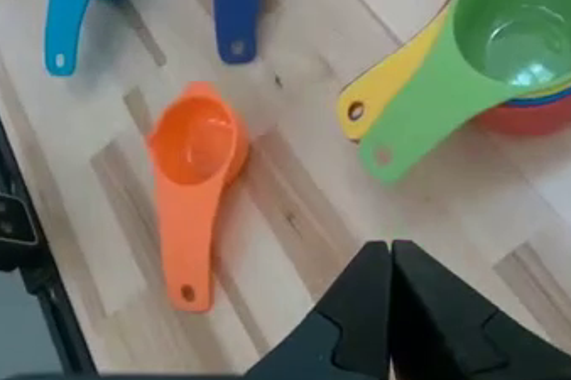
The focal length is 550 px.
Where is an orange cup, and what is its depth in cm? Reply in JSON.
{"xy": [196, 142], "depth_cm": 35.7}
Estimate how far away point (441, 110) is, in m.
0.255
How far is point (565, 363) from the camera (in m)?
0.061
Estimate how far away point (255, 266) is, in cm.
32.9
